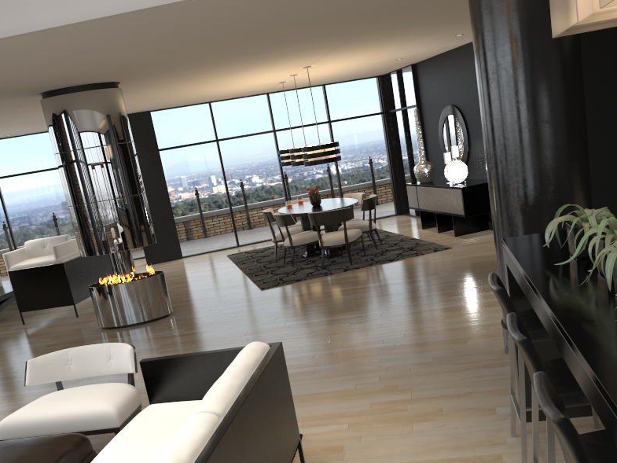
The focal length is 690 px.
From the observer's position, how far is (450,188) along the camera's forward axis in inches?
407

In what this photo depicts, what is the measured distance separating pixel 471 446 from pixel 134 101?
850 cm

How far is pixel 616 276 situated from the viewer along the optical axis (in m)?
2.36

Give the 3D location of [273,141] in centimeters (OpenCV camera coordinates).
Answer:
(-65, -169, 1359)

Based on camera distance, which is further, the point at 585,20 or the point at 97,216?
the point at 97,216

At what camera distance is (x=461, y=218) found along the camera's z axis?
34.4ft

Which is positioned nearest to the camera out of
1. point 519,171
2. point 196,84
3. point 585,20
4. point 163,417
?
point 585,20

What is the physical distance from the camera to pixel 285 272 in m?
9.91

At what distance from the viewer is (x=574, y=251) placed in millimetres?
3045

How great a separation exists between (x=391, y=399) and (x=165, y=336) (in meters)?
3.57

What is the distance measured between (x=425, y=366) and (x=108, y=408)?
230 centimetres

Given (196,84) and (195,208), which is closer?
(196,84)

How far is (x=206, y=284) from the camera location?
1010 centimetres

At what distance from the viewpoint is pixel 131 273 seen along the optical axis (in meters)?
8.58

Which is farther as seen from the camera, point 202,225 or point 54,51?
point 202,225

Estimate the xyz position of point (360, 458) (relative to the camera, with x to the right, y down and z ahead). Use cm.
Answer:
(29, 128, 379)

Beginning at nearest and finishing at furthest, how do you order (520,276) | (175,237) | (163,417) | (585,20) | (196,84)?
(585,20) < (520,276) < (163,417) < (196,84) < (175,237)

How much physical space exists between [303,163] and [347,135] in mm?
3409

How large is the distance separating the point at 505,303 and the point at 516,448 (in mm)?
920

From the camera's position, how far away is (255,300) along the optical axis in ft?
27.7

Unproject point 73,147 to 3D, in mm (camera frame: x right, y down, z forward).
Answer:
(-2588, -911, 7937)

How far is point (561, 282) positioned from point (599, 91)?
6.23 meters

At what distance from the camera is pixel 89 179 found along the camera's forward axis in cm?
797
